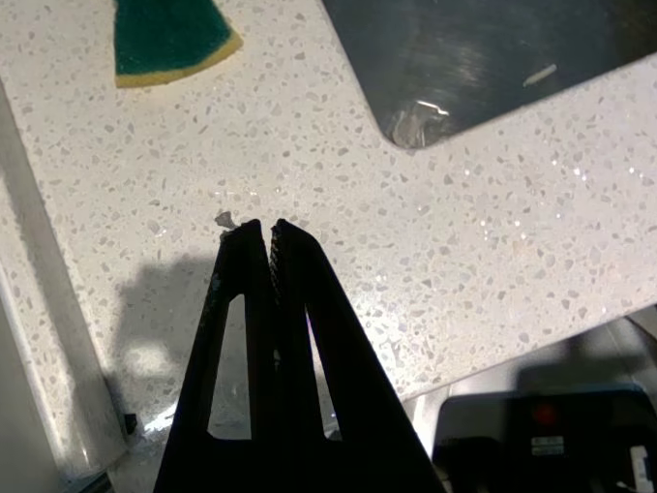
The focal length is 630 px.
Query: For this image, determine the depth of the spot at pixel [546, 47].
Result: 30.6 cm
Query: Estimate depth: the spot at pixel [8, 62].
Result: 28.4 cm
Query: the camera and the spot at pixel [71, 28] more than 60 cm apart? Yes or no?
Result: no
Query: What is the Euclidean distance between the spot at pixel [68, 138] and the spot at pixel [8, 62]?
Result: 5.1 cm
